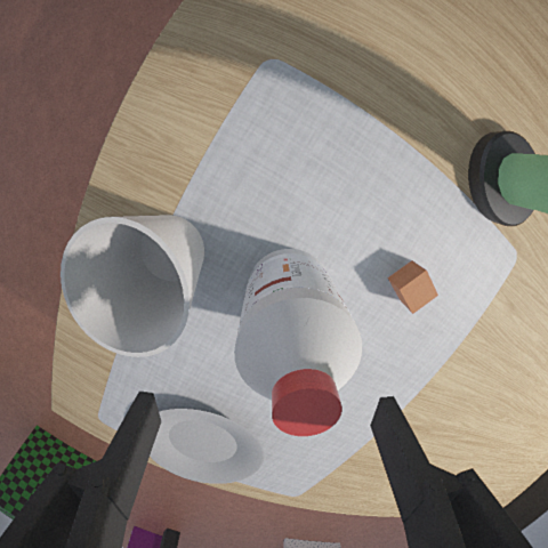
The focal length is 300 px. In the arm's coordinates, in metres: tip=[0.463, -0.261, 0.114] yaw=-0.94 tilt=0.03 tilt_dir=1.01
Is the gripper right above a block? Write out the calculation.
Block: pixel (413, 285)
Going straight down, the gripper lands at: (267, 387)
Offset right in the picture ~ 0.115 m
Offset up in the picture ~ 0.019 m
Picture right, in the arm's axes = (cos(yaw), sin(yaw)) = (cos(-0.94), sin(-0.94)) = (0.590, -0.808)
Picture up, in the arm's axes = (-sin(yaw), cos(yaw)) = (0.808, 0.590)
Move = offset right * picture right + offset up * picture up = 0.115 * (0.590, -0.808) + 0.019 * (0.808, 0.590) = (0.083, -0.082) m
Goal = tip + move = (0.463, -0.261) + (0.083, -0.082) = (0.546, -0.343) m
Distance to move = sqrt(0.083**2 + (-0.082)**2) = 0.117 m
Lined up (within 0.02 m)? 0.117 >= 0.02, so no
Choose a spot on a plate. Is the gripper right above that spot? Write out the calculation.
Plate: pixel (206, 446)
Going straight down, the gripper lands at: (267, 387)
Offset right in the picture ~ -0.071 m
Offset up in the picture ~ -0.207 m
Picture right, in the arm's axes = (cos(yaw), sin(yaw)) = (cos(-0.94), sin(-0.94)) = (0.590, -0.808)
Picture up, in the arm's axes = (-sin(yaw), cos(yaw)) = (0.808, 0.590)
Move = offset right * picture right + offset up * picture up = -0.071 * (0.590, -0.808) + (-0.207) * (0.808, 0.590) = (-0.209, -0.065) m
Goal = tip + move = (0.463, -0.261) + (-0.209, -0.065) = (0.254, -0.326) m
Distance to move = sqrt((-0.209)**2 + (-0.065)**2) = 0.219 m
Lined up (within 0.02 m)? 0.219 >= 0.02, so no
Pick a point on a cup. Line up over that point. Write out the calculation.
Cup: pixel (133, 281)
Going straight down, the gripper lands at: (267, 387)
Offset right in the picture ~ -0.107 m
Offset up in the picture ~ 0.016 m
Picture right, in the arm's axes = (cos(yaw), sin(yaw)) = (cos(-0.94), sin(-0.94)) = (0.590, -0.808)
Picture up, in the arm's axes = (-sin(yaw), cos(yaw)) = (0.808, 0.590)
Move = offset right * picture right + offset up * picture up = -0.107 * (0.590, -0.808) + 0.016 * (0.808, 0.590) = (-0.050, 0.096) m
Goal = tip + move = (0.463, -0.261) + (-0.050, 0.096) = (0.413, -0.165) m
Distance to move = sqrt((-0.050)**2 + 0.096**2) = 0.108 m
Already lined up (within 0.02 m)? 0.108 >= 0.02, so no
